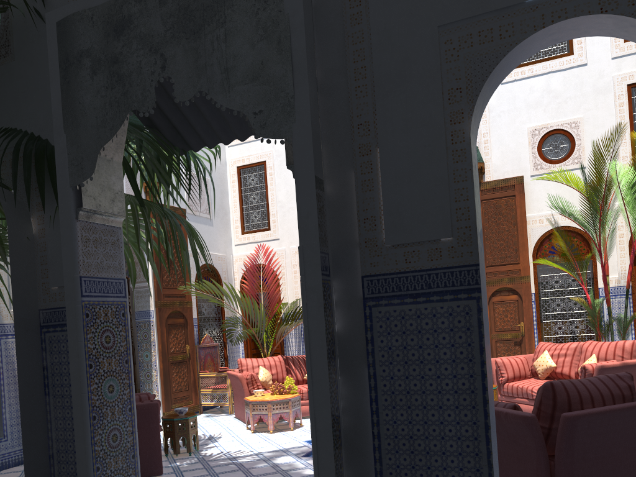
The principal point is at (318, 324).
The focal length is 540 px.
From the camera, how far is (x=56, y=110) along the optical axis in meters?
2.42

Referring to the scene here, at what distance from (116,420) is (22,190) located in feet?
4.55

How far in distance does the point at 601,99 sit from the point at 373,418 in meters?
5.46

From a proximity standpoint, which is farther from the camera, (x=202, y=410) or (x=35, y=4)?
(x=202, y=410)

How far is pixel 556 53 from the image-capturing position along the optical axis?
8.12m

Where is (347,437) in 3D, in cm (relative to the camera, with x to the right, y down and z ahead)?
(12, 46, 222)

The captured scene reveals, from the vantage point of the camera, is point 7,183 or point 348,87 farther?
point 7,183

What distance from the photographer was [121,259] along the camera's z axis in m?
2.64

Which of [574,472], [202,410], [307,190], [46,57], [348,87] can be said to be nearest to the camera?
[307,190]

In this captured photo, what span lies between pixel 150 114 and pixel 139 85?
0.95 meters

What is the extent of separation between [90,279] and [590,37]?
19.7ft

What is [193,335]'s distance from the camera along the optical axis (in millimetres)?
6647

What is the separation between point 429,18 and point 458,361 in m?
1.27

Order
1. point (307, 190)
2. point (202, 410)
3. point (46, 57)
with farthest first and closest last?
point (202, 410)
point (46, 57)
point (307, 190)

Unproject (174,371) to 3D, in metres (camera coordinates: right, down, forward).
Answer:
(-1.68, 0.54, 6.35)

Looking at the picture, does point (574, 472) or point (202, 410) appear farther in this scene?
point (202, 410)

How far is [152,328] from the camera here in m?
6.19

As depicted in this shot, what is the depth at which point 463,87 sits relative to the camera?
198 centimetres

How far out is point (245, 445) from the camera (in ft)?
15.7

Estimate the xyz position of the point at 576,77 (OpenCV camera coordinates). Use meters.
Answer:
(2.83, -2.71, 5.97)

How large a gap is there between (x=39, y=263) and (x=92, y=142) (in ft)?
2.89

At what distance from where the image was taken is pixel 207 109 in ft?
9.95

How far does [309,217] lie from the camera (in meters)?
1.93
